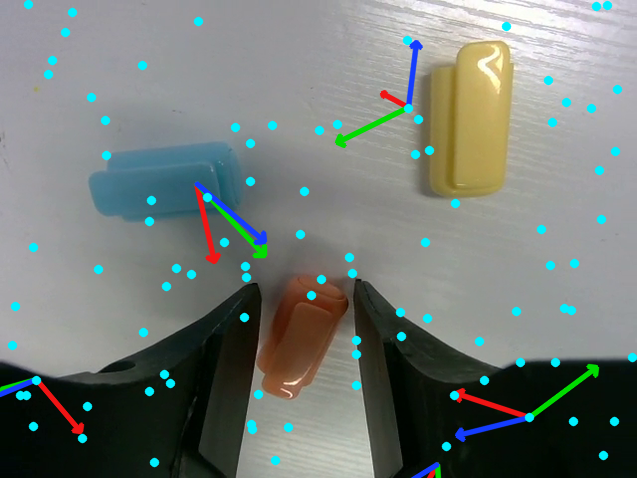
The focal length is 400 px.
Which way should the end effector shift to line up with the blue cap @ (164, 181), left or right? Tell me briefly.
Looks like left.

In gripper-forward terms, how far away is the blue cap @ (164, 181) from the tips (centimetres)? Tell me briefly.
About 1.1 centimeters, forward only.

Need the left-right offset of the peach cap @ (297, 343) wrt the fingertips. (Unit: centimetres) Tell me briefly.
Roughly 0.3 centimeters to the left for the peach cap @ (297, 343).

